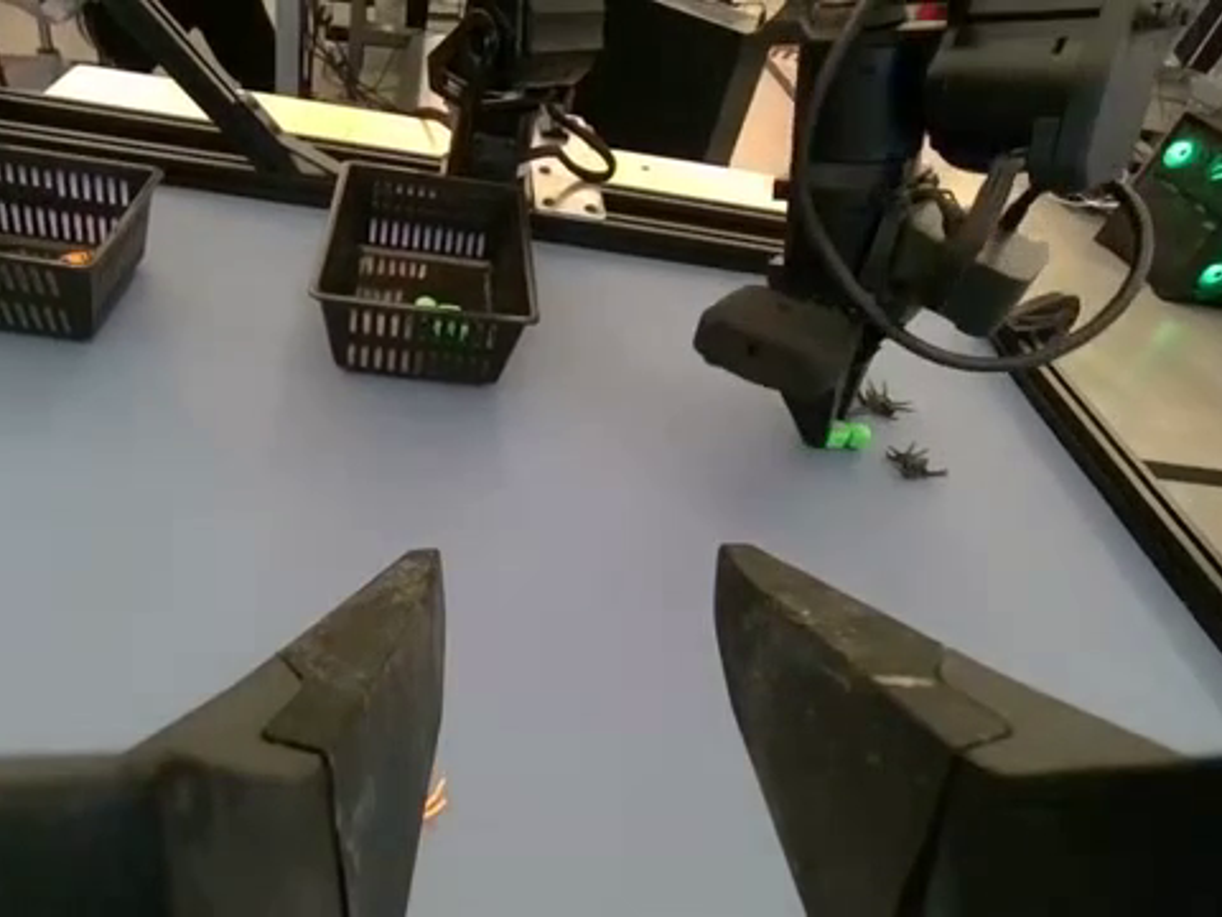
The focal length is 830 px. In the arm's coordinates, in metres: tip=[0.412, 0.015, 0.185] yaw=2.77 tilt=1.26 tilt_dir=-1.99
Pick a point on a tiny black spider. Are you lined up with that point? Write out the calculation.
Tiny black spider: at (910, 459)
Where the gripper would land, going straight down: below the picture
Offset right in the picture: about 0.247 m
Offset up in the picture: about 0.283 m
Picture right, in the arm's axes = (cos(yaw), sin(yaw)) = (cos(2.77), sin(2.77)) = (-0.932, 0.363)
Picture up, in the arm's axes = (-sin(yaw), cos(yaw)) = (-0.363, -0.932)
Move = offset right * picture right + offset up * picture up = 0.247 * (-0.932, 0.363) + 0.283 * (-0.363, -0.932) = (-0.333, -0.174) m
Target = tip + move = (0.412, 0.015) + (-0.333, -0.174) = (0.079, -0.159) m
Distance to move = sqrt((-0.333)^2 + (-0.174)^2) = 0.376 m
Lined up (within 0.02 m)? 0.376 >= 0.02, so no
